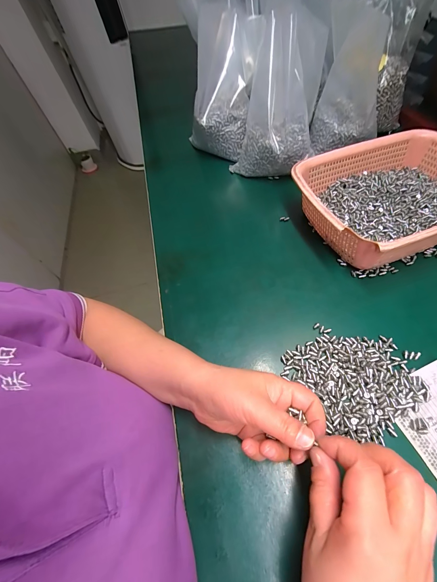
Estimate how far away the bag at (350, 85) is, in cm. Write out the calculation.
Edges: (355, 0), (337, 148)
Actual size ≈ 25.7 cm
Apparent size = √((355 − 337)² + (148 − 0)²) = 149 px
Focal length ≈ 250 px
Depth = focal length × actual size / apparent size = 250 × 25.7 / 149 = 43.1 cm
